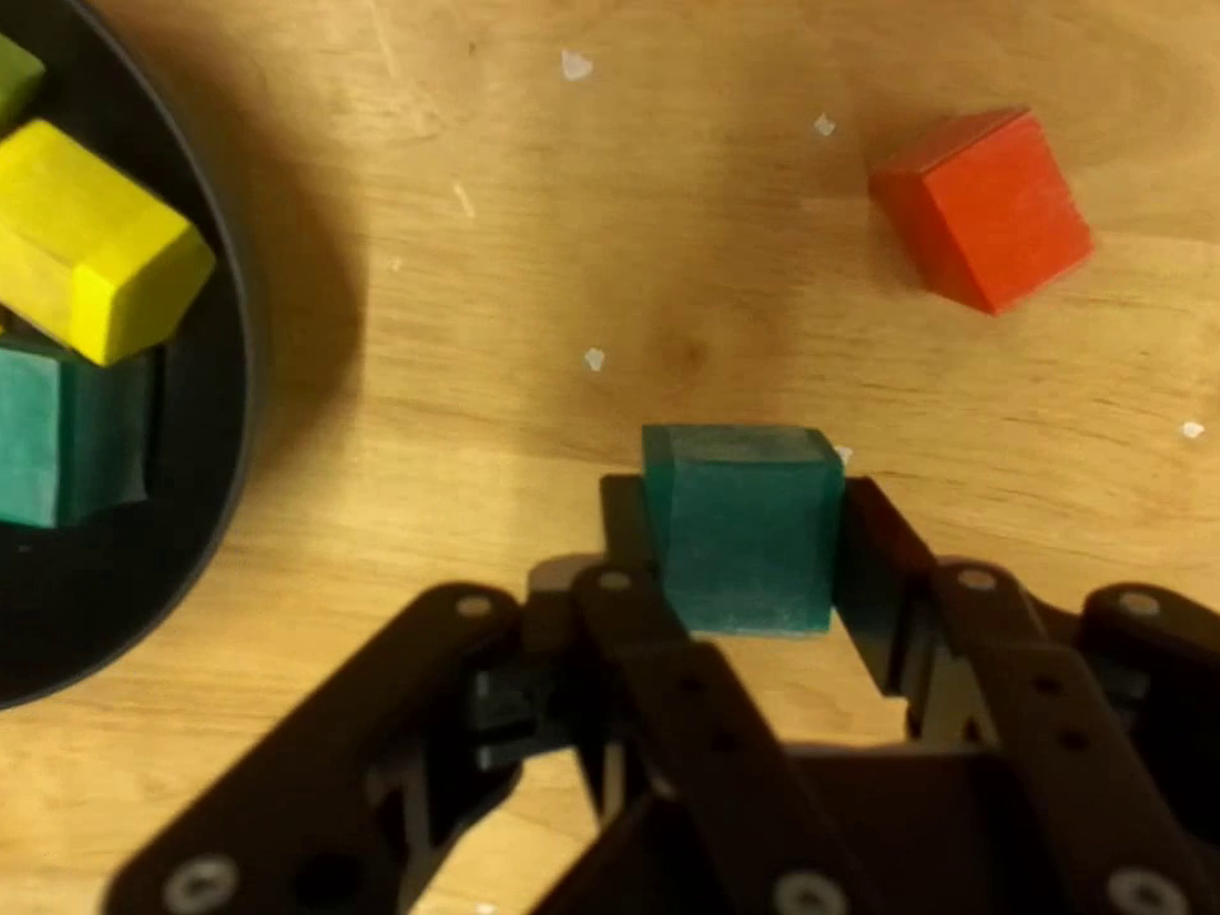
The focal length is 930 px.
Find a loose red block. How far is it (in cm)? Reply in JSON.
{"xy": [990, 220], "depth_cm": 20.0}
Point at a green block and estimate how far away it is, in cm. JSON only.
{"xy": [745, 547], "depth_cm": 15.9}
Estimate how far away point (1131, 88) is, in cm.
22.8
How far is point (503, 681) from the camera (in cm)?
11.4
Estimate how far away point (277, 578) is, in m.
0.268
